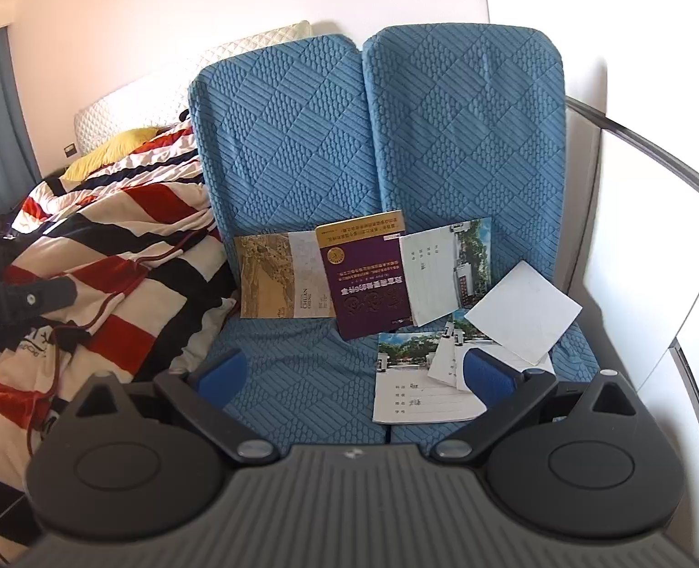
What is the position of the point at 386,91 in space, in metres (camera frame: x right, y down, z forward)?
(0.056, -0.294, 0.456)

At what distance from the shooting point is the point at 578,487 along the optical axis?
40 mm

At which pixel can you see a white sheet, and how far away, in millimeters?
(523,312), 548 millimeters

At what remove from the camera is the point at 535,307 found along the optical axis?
0.546 m

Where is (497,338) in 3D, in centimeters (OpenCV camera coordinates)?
(25.2, 9.5, 53.3)

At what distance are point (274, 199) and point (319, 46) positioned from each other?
29.4 centimetres

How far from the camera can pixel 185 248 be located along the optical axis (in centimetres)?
64.1

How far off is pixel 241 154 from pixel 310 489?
62.0cm

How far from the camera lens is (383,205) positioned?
56.5 cm

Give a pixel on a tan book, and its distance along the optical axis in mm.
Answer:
(277, 275), 684 mm

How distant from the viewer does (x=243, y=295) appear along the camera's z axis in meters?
0.695

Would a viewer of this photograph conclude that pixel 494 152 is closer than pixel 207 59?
Yes

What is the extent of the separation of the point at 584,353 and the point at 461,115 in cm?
44.8

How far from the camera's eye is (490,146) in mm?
487

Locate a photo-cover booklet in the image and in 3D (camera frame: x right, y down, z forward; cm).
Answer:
(418, 390), at (10.5, 16.2, 49.0)

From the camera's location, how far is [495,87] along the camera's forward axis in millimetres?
429

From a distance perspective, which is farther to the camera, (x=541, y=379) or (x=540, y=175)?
(x=540, y=175)

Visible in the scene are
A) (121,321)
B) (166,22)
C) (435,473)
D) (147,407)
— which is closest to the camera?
(435,473)

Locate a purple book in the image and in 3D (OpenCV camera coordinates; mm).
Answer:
(366,280), at (28, -6, 570)

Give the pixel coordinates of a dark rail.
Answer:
(642, 139)

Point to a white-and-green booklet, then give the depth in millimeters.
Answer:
(446, 271), 582 millimeters

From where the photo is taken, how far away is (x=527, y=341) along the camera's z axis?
1.672 feet

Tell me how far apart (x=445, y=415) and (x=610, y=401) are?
16.16 inches
